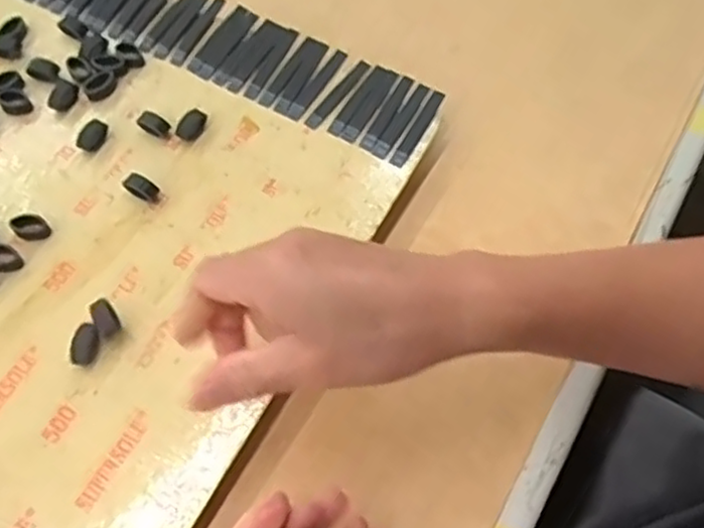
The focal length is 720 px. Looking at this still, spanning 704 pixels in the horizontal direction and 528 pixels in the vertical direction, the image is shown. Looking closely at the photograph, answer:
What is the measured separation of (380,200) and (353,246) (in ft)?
0.407

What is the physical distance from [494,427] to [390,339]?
0.406 ft

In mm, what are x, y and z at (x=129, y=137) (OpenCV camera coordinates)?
(-141, -80, 455)

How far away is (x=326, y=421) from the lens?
0.393m

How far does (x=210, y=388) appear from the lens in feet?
1.019

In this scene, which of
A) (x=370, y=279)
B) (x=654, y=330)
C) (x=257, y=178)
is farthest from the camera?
(x=257, y=178)

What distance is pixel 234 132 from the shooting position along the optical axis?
45.6cm

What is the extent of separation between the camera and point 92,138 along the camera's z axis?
449 mm

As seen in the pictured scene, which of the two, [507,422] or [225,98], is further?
[225,98]

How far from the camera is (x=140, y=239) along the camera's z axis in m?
0.422

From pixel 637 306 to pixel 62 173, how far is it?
0.337 m

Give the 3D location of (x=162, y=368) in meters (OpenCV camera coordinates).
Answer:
(-0.102, 0.056, 0.386)

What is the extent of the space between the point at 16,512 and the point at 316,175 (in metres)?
0.243

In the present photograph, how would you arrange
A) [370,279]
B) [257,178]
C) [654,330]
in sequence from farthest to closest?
[257,178] > [654,330] > [370,279]

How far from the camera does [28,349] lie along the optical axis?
0.390 metres

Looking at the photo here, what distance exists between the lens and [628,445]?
0.510 meters

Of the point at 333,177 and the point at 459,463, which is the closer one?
the point at 459,463

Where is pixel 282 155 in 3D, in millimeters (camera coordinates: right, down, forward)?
(-43, -67, 448)

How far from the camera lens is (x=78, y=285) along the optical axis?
407 mm

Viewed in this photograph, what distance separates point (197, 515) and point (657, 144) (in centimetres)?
35.9

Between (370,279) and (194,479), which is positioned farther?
(194,479)

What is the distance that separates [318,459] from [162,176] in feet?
0.639

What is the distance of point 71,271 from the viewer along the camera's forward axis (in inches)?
16.19
